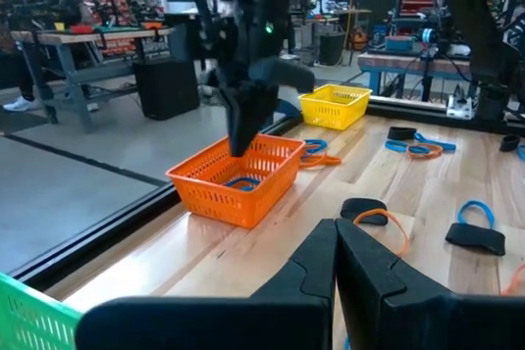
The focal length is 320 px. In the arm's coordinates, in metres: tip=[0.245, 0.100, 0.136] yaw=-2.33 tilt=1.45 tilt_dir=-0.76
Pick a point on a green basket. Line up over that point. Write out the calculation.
Green basket: at (34, 322)
Going straight down, the gripper lands: below the picture
Offset right in the picture ≈ -0.192 m
Offset up in the picture ≈ 0.053 m
Picture right, in the arm's axes = (cos(yaw), sin(yaw)) = (cos(-2.33), sin(-2.33)) = (-0.688, -0.725)
Picture up, in the arm's axes = (-sin(yaw), cos(yaw)) = (0.725, -0.688)
Move = offset right * picture right + offset up * picture up = -0.192 * (-0.688, -0.725) + 0.053 * (0.725, -0.688) = (0.171, 0.103) m
Target = tip + move = (0.245, 0.100) + (0.171, 0.103) = (0.416, 0.203) m
Length of the move = sqrt(0.171^2 + 0.103^2) = 0.200 m
Lined up already (within 0.02 m)? 0.200 >= 0.02, so no
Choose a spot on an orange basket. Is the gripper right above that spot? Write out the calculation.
Orange basket: at (226, 204)
Going straight down, the gripper lands: below the picture
Offset right in the picture ≈ -0.099 m
Offset up in the picture ≈ 0.201 m
Picture right, in the arm's axes = (cos(yaw), sin(yaw)) = (cos(-2.33), sin(-2.33)) = (-0.688, -0.725)
Picture up, in the arm's axes = (-sin(yaw), cos(yaw)) = (0.725, -0.688)
Move = offset right * picture right + offset up * picture up = -0.099 * (-0.688, -0.725) + 0.201 * (0.725, -0.688) = (0.214, -0.067) m
Target = tip + move = (0.245, 0.100) + (0.214, -0.067) = (0.459, 0.033) m
Length of the move = sqrt(0.214^2 + (-0.067)^2) = 0.224 m
Lined up (within 0.02 m)? 0.224 >= 0.02, so no
